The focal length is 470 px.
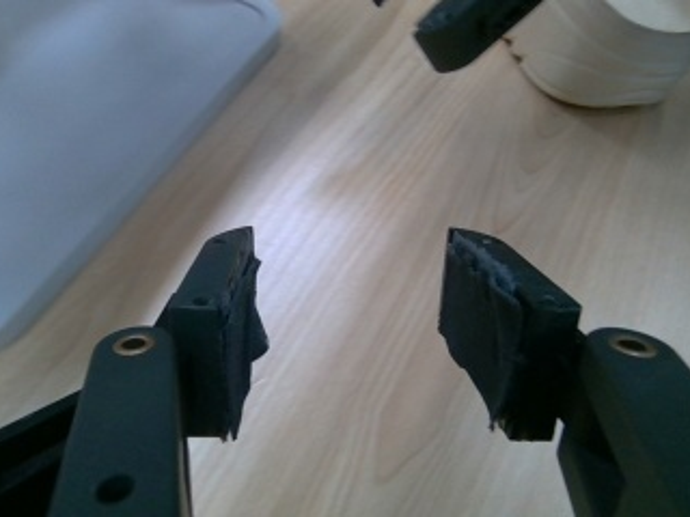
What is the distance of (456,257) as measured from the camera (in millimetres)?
103

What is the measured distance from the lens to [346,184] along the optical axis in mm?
234

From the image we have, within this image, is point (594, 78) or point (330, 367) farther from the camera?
point (594, 78)

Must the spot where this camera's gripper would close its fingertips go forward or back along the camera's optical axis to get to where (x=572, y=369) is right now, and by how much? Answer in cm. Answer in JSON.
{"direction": "back", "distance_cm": 3.4}

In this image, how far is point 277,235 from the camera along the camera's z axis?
0.213 meters

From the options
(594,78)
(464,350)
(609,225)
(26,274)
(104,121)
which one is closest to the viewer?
(464,350)

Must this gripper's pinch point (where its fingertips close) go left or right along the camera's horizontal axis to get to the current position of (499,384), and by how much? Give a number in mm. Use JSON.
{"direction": "right", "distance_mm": 26}

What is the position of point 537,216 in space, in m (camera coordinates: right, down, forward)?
(0.096, -0.021, 0.244)

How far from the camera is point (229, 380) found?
0.255ft

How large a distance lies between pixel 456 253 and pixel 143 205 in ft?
0.524

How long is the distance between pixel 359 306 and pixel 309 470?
2.70 inches

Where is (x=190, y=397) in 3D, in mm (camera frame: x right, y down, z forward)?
(-26, 23, 76)

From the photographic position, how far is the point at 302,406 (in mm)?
181

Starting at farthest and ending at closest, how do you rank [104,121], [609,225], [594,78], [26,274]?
[594,78], [609,225], [104,121], [26,274]

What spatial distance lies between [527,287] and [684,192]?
0.245m

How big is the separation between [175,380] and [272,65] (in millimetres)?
238

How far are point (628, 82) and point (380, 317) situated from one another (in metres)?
0.195

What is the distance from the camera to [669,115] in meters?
0.296

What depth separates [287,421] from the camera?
17.7cm

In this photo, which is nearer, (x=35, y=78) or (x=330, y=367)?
(x=330, y=367)

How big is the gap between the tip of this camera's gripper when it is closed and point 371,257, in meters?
0.105

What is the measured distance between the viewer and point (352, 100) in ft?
0.856

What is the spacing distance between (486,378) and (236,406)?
0.046 metres

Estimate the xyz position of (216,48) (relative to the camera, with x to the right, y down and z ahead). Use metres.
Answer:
(-0.070, -0.114, 0.249)

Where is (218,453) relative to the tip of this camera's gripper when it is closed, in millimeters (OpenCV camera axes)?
(-46, 69, 55)

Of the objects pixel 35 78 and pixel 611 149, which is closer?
pixel 35 78

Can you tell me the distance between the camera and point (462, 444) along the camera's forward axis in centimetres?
18.5
